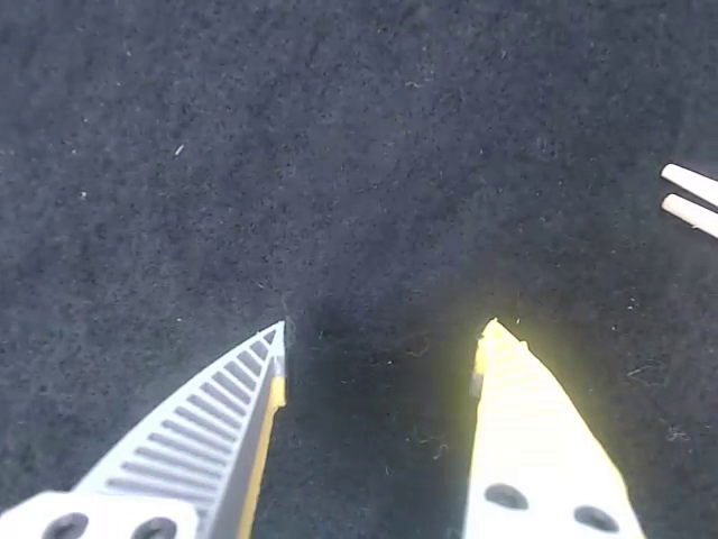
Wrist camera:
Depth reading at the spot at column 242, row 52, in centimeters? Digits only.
12.6
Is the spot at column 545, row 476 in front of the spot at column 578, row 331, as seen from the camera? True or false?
True
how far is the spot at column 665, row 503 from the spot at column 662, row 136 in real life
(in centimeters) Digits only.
10.2
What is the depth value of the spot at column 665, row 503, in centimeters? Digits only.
14.4
